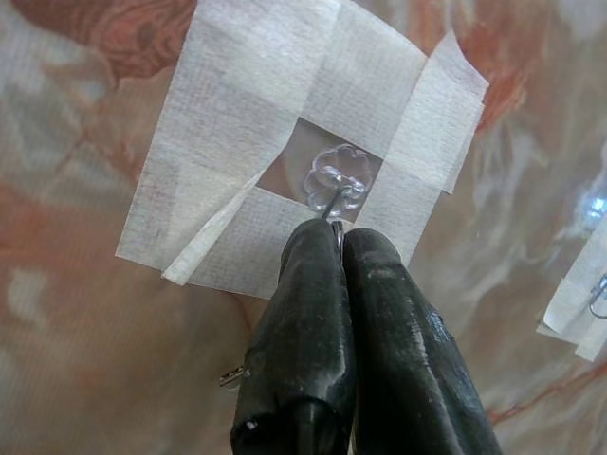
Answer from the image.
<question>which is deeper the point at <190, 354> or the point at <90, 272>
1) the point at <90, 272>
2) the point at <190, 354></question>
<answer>2</answer>
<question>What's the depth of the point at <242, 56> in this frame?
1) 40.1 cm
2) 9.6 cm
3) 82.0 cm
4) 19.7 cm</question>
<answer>2</answer>
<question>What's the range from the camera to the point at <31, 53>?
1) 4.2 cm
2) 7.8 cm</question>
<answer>2</answer>
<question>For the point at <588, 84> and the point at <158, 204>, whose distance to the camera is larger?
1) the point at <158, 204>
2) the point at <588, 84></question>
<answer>2</answer>
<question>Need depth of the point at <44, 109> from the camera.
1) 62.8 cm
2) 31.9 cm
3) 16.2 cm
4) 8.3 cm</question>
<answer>4</answer>
